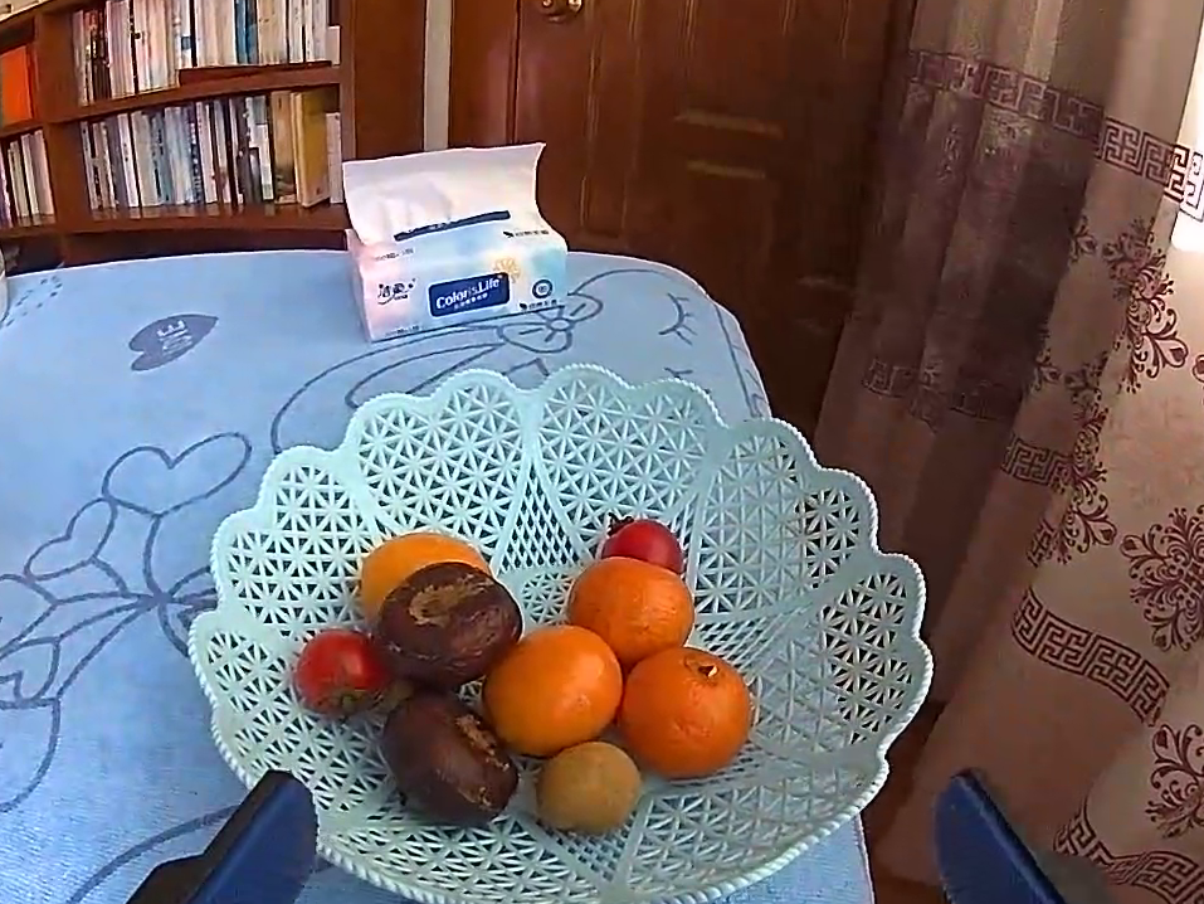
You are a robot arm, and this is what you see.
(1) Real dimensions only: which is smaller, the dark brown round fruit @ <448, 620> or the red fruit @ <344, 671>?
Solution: the red fruit
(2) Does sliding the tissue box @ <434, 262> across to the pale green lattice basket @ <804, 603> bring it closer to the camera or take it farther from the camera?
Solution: closer
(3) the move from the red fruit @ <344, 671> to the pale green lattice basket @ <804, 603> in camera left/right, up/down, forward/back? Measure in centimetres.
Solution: right by 14.2 centimeters, up by 1.7 centimeters and forward by 4.9 centimeters
